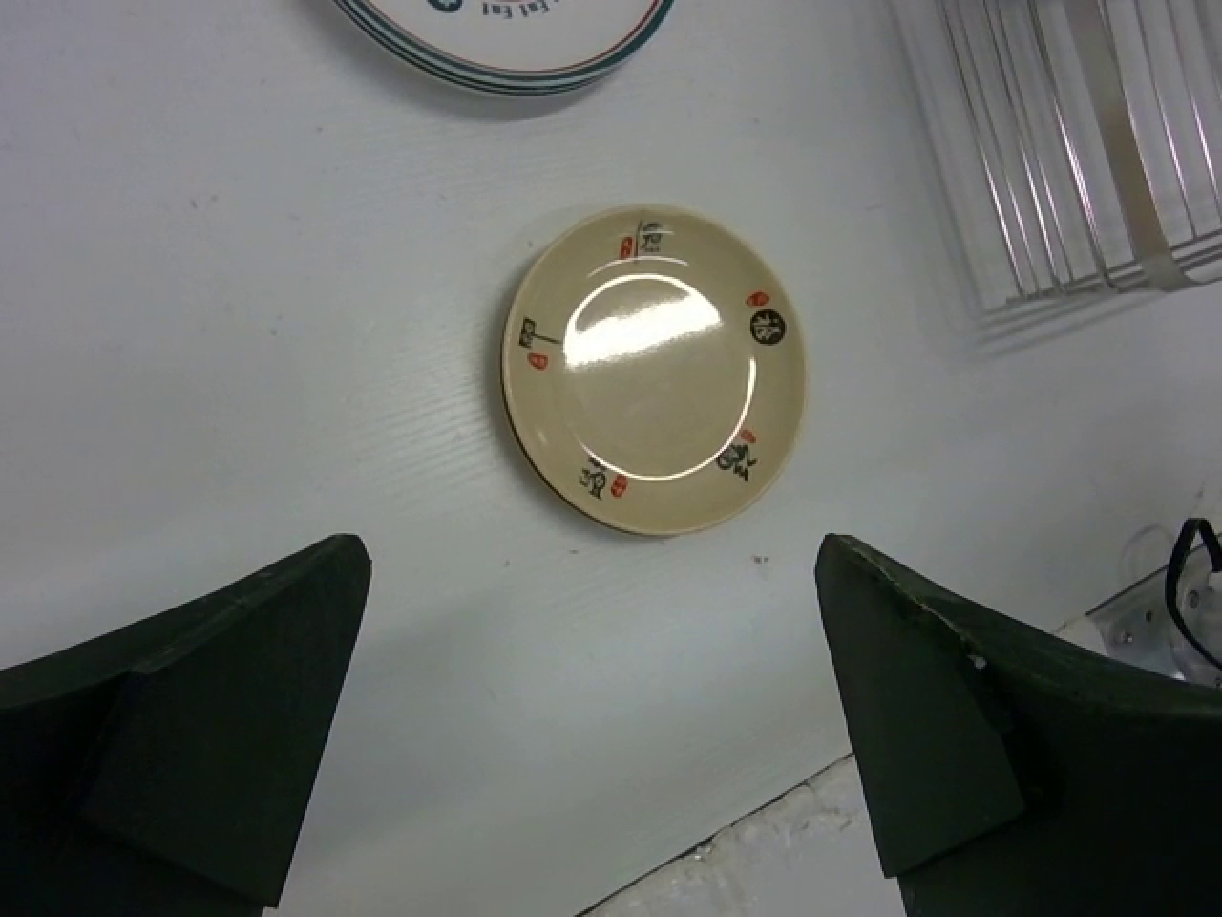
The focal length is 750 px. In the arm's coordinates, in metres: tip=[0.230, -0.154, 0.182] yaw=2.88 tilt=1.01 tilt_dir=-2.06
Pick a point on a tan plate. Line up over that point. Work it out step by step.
Tan plate: at (655, 358)
Going straight down, the gripper lands at: (457, 541)
Gap right in the image ≈ 0.088 m
Gap up in the image ≈ 0.085 m
Image right, in the arm's axes = (cos(yaw), sin(yaw)) = (cos(2.88), sin(2.88)) = (-0.966, 0.259)
Image up, in the arm's axes = (-sin(yaw), cos(yaw)) = (-0.259, -0.966)
Move = gap right × image right + gap up × image up = 0.088 × (-0.966, 0.259) + 0.085 × (-0.259, -0.966) = (-0.107, -0.059) m
New position = tip + move = (0.230, -0.154) + (-0.107, -0.059) = (0.123, -0.213) m
Distance to move = √((-0.107)² + (-0.059)²) = 0.122 m
Already lined up (within 0.02 m)? 0.122 ≥ 0.02, so no
